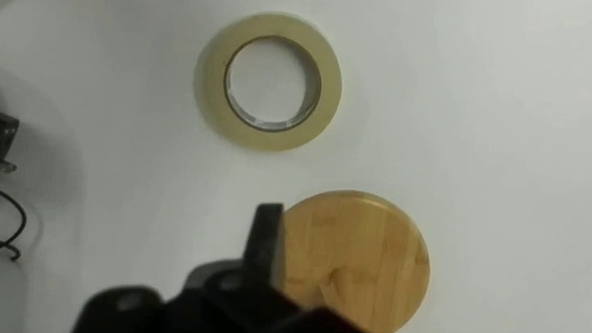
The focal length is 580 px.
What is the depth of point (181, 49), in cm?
50.0
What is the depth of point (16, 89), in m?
0.510
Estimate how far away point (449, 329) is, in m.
0.580
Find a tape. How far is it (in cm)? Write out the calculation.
Location: (265, 135)
Endpoints: (202, 72), (340, 92)
Span in pixels = sqrt((340 - 202)^2 + (92 - 72)^2) = 139 px
Real span: about 11.9 cm
Distance from the camera = focal length * real span / span in pixels = 580 * 11.9 / 139 = 49.7 cm
